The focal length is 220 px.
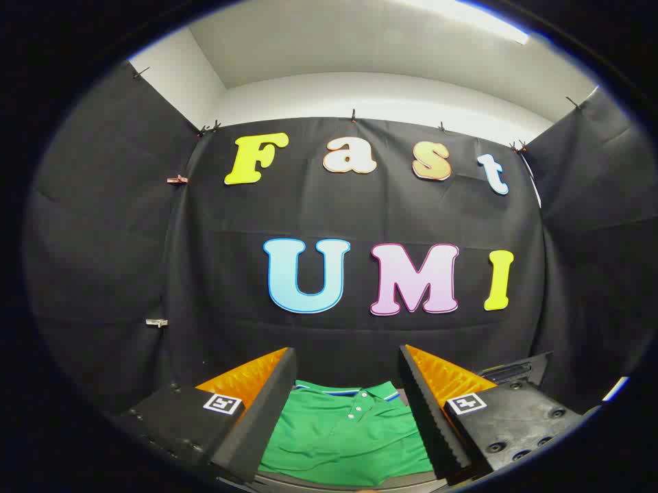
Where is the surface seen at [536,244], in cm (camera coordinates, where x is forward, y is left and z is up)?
(78.2, -110.0, 1.9)

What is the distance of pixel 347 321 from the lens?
771 millimetres

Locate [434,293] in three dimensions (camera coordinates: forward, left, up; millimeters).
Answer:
(774, -407, -211)

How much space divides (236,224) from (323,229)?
366 mm

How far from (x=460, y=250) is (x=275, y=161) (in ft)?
3.038

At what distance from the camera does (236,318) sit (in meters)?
0.782

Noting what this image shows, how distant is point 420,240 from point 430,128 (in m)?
0.740

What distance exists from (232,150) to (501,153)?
152.0 cm

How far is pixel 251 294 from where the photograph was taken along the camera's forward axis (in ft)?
2.623

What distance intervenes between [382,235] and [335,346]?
1.701ft

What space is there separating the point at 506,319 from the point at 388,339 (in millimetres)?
592

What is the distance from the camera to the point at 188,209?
0.878m

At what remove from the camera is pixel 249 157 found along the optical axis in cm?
92.0

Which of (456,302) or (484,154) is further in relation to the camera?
(484,154)

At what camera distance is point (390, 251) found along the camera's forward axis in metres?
0.815

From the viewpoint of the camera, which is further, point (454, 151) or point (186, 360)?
point (454, 151)

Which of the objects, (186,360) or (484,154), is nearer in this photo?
(186,360)

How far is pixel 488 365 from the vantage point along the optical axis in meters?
0.672

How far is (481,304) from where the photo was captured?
748mm

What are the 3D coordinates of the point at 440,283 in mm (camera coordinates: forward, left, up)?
(780, -435, -166)

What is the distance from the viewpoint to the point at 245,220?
0.859m
